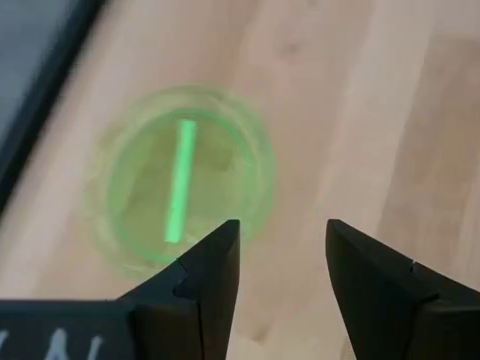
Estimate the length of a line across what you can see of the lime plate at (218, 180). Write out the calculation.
Actual size ≈ 16.3 cm
Edges: (84, 203), (270, 147)
Size in the image = √((270 − 84)² + (203 − 147)²) = 194 px
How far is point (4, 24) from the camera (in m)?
1.68
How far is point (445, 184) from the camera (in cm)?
21.3
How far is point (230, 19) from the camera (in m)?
0.29
